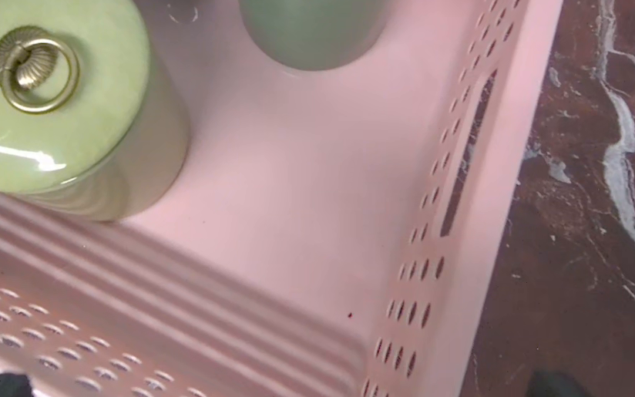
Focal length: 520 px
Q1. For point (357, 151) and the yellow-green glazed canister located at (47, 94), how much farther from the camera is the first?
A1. 4.0 inches

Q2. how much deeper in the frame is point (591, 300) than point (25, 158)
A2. 3.9 inches

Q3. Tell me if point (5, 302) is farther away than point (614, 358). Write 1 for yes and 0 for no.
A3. 0

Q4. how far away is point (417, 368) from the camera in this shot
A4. 6.8 inches

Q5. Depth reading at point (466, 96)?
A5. 8.8 inches

